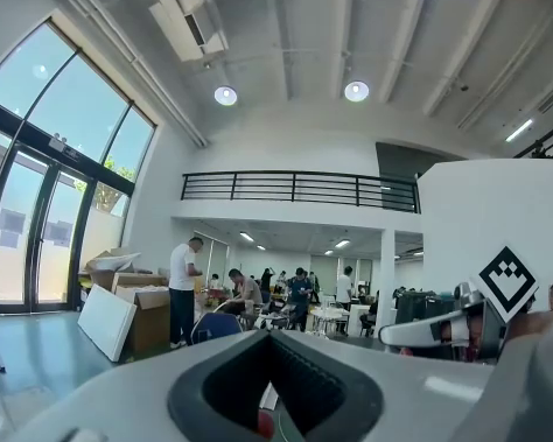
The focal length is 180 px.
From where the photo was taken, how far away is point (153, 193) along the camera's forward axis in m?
3.418

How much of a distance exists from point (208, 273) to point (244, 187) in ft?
12.455

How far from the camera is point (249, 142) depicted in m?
4.468

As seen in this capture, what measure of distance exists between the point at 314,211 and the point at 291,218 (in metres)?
0.516

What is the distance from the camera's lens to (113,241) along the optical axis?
2652mm

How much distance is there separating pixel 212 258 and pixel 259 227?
2.884 m

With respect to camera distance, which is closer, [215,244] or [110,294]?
[110,294]

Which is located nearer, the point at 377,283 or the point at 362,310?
the point at 362,310

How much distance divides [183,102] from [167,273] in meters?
4.187

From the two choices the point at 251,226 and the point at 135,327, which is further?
the point at 251,226

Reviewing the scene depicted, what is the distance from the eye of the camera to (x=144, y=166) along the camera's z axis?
323.9cm

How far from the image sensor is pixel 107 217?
254.8cm

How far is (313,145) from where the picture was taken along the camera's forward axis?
13.950ft

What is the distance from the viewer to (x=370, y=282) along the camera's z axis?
19.998ft

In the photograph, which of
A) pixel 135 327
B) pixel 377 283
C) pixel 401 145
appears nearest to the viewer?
pixel 135 327

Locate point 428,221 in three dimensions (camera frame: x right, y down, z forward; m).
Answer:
(3.194, -0.087, 3.109)

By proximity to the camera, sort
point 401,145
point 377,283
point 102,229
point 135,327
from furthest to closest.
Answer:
1. point 377,283
2. point 401,145
3. point 102,229
4. point 135,327

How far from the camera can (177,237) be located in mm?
4229

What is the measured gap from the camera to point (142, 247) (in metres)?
3.121

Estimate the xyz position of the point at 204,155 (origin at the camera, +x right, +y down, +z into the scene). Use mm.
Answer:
(-1954, -1851, 4590)

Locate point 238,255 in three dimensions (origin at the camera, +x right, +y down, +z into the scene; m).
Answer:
(-1.587, 1.457, 7.145)

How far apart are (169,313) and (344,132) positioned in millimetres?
5174

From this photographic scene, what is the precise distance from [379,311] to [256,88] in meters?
5.983
